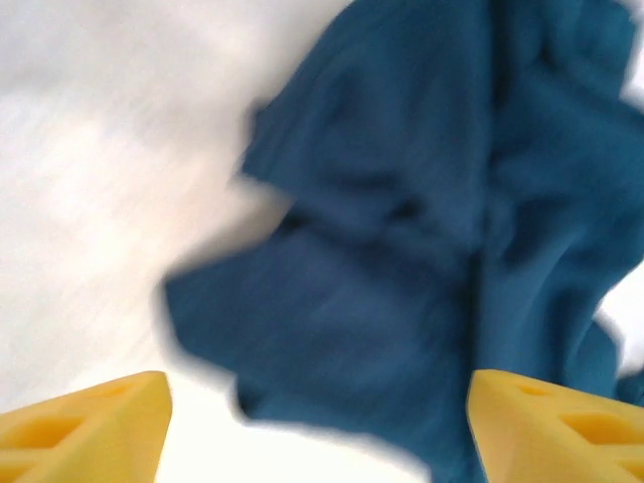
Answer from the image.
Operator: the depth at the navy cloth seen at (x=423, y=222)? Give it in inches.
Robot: 6.8 in
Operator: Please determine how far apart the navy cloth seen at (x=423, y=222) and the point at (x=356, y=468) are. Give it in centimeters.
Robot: 14.2 cm
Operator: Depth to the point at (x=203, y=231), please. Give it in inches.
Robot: 6.3 in
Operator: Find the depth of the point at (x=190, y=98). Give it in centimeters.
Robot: 14.6 cm
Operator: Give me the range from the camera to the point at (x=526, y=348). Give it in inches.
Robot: 7.7 in
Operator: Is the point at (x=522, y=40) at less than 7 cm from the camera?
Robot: nope
